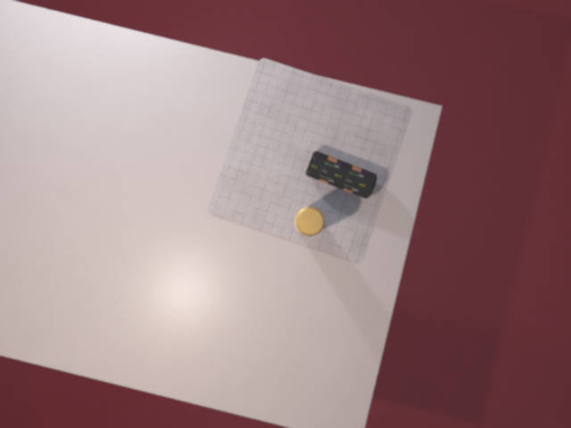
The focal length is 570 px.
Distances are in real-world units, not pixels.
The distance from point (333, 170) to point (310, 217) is 131 millimetres.
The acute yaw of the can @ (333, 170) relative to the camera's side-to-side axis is 21°.
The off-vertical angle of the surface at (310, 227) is 90°.
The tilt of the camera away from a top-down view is 2°.
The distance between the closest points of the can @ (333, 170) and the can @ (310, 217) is 58 millimetres.
